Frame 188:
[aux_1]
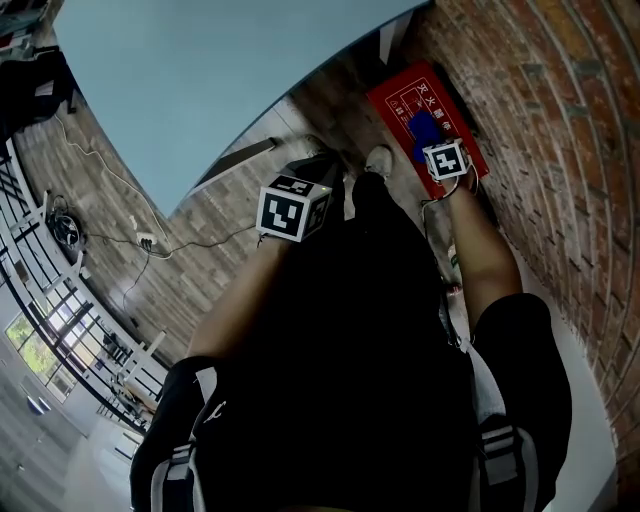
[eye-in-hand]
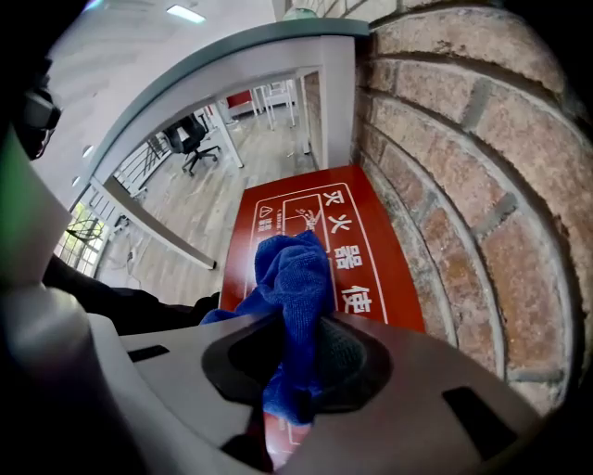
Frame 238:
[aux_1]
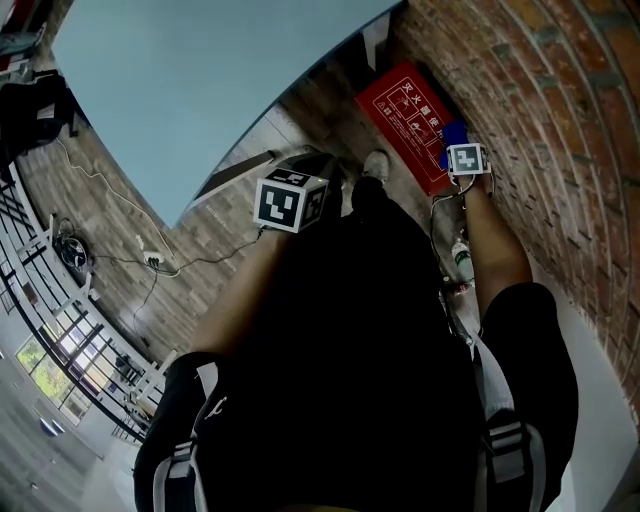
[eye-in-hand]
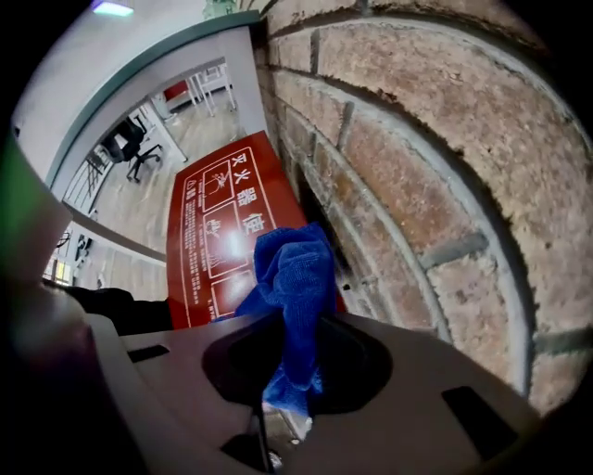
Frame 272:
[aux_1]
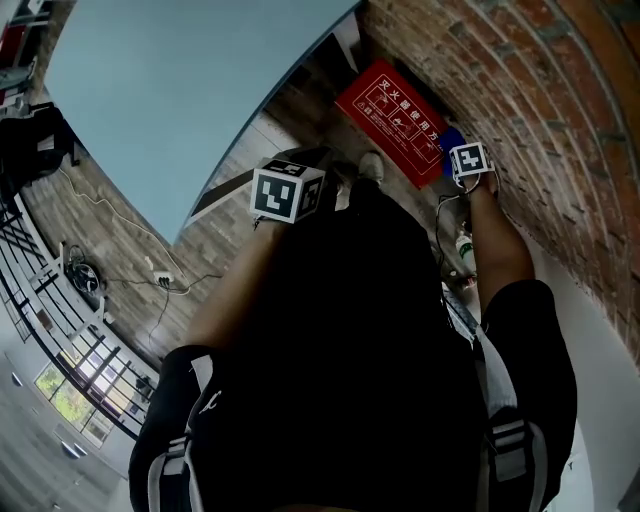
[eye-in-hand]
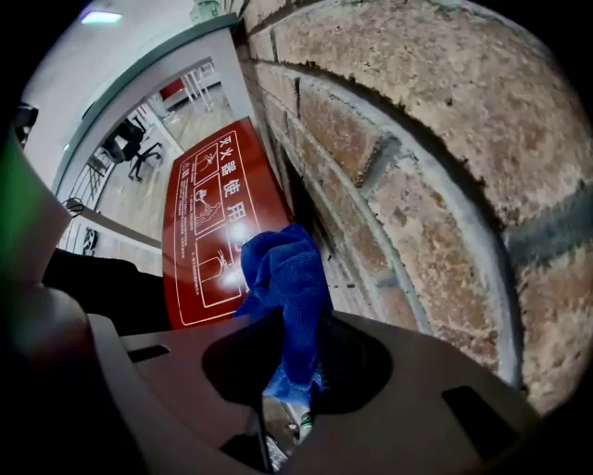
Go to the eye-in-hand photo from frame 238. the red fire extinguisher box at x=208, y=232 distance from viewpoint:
15.1 cm
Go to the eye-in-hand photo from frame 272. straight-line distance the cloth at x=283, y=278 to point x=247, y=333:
4.4 cm
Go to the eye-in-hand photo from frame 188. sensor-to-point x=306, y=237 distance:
13.1 cm
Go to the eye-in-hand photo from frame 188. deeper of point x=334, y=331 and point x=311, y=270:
Point x=311, y=270
